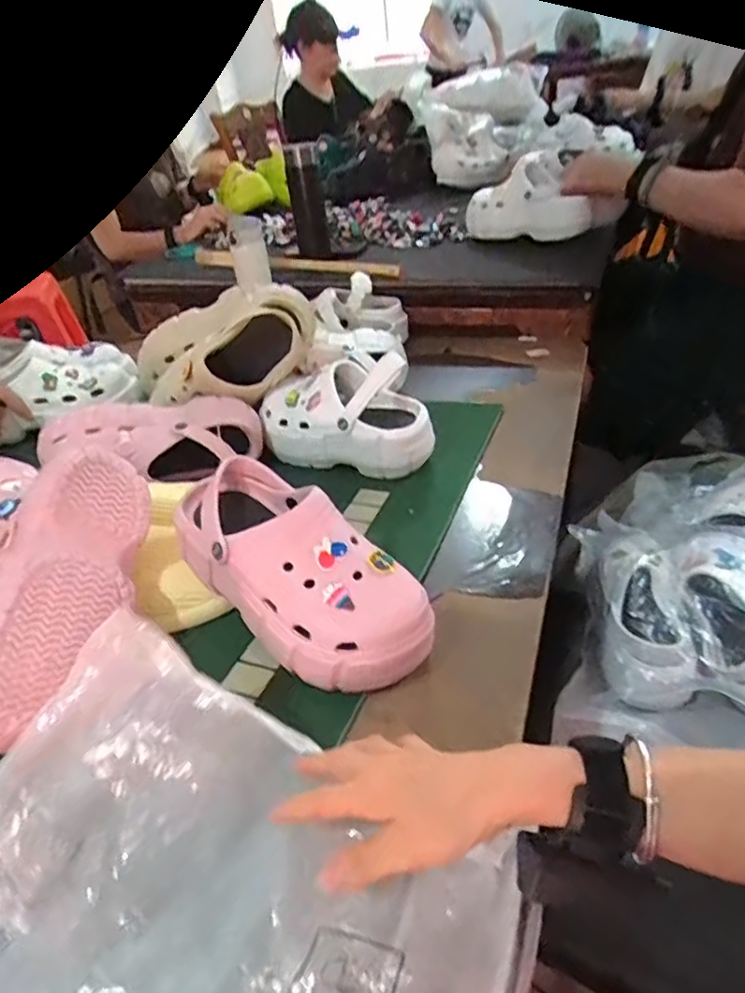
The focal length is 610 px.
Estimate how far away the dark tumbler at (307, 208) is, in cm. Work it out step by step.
Endpoints: (298, 143), (316, 259)
True span ≈ 22.0 cm
Apparent span = sqrt((316 - 298)^2 + (259 - 143)^2) = 117 px
Distance = focal length * true span / apparent span = 610 * 22.0 / 117 = 114.7 cm
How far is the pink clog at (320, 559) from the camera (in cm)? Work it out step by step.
Endpoints: (204, 479), (404, 678)
True span ≈ 24.2 cm
Apparent span = sqrt((404 - 204)^2 + (678 - 479)^2) = 282 px
Distance = focal length * true span / apparent span = 610 * 24.2 / 282 = 52.3 cm
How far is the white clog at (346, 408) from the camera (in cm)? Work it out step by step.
Endpoints: (259, 415), (430, 416)
True span ≈ 22.0 cm
Apparent span = sqrt((430 - 259)^2 + (416 - 415)^2) = 171 px
Distance = focal length * true span / apparent span = 610 * 22.0 / 171 = 78.5 cm
